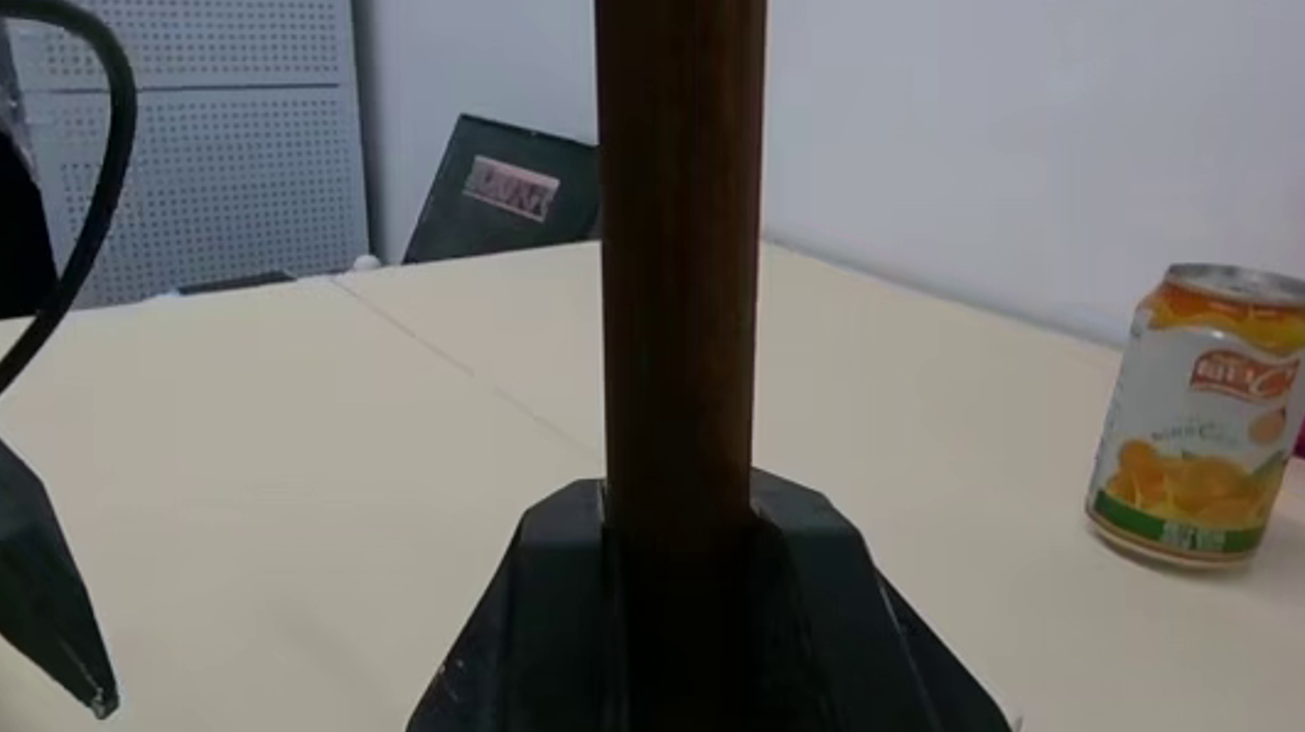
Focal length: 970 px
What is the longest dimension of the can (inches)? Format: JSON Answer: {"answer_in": 4.6}
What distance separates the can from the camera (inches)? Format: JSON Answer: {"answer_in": 13.8}
